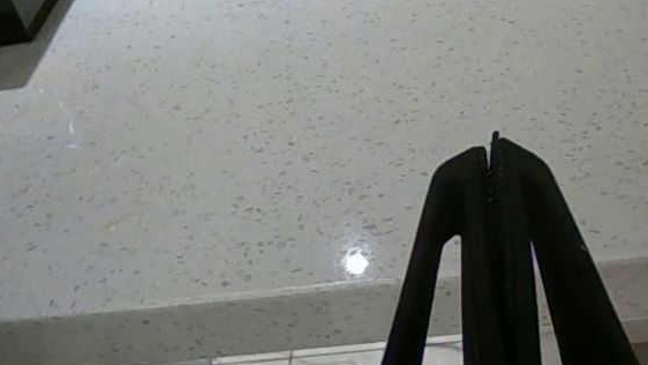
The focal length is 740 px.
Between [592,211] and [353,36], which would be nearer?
[592,211]

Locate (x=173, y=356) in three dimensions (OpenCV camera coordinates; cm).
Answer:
(-6.1, 7.2, 31.9)

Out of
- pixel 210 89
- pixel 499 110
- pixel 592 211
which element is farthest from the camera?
pixel 210 89

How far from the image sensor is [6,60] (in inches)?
19.39

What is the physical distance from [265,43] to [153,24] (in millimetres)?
86

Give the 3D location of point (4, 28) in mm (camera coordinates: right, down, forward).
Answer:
(-197, -96, 498)

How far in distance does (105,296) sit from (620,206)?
0.703 feet

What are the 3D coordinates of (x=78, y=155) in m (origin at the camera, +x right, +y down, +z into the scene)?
(-0.122, -0.014, 0.397)

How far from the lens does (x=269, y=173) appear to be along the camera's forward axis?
0.35 m

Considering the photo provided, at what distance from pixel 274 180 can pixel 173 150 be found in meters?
0.06

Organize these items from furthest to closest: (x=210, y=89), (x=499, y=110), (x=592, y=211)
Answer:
1. (x=210, y=89)
2. (x=499, y=110)
3. (x=592, y=211)

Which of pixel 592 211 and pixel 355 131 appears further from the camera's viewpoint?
pixel 355 131

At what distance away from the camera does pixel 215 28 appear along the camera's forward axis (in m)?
0.48

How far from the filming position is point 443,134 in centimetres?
35.3

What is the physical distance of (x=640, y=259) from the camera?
0.900ft

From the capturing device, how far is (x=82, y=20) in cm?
51.6

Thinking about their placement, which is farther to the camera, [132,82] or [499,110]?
[132,82]

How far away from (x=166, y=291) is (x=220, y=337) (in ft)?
0.09

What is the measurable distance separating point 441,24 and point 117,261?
0.22 meters

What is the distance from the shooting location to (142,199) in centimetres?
36.0

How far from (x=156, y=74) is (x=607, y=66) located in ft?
0.83

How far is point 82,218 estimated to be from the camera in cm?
35.6

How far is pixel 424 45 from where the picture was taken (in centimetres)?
41.6
